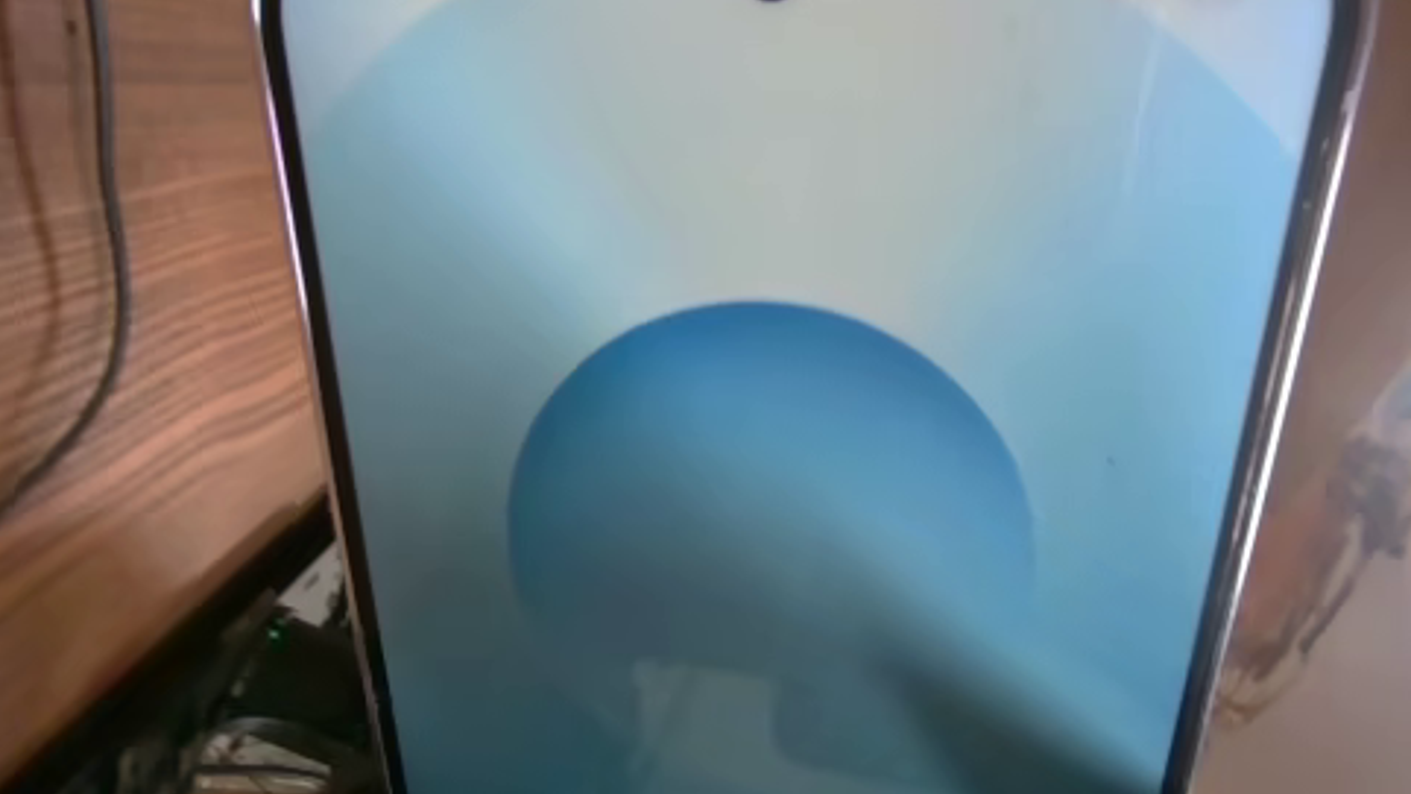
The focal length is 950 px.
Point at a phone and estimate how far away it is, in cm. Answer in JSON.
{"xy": [806, 238], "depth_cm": 6.3}
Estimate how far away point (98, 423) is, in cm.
32.3
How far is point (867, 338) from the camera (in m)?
0.066
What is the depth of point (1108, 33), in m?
0.056
